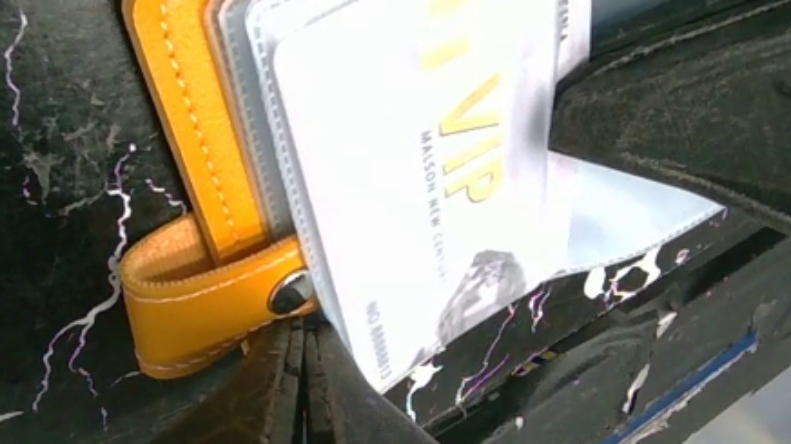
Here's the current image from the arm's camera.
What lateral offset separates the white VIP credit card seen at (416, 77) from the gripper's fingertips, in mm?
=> right: 18
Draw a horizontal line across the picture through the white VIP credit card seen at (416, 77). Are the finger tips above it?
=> no
